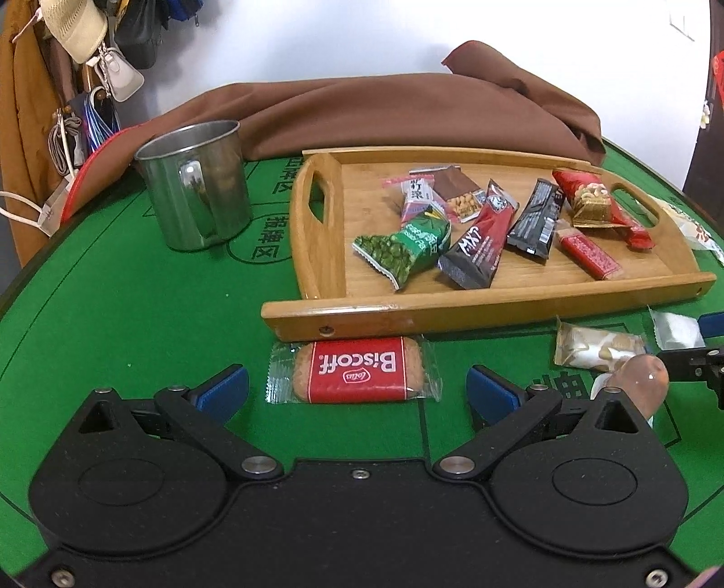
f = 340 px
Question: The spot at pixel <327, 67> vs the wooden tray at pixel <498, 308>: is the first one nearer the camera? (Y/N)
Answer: N

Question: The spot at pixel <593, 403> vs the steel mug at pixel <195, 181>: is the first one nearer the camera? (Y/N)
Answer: Y

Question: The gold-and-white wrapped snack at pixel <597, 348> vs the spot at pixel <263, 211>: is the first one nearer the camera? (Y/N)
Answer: Y

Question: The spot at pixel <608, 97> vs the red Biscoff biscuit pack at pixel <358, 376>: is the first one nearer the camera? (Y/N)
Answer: N

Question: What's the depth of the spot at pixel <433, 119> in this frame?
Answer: 419mm

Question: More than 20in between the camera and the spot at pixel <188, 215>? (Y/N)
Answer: N

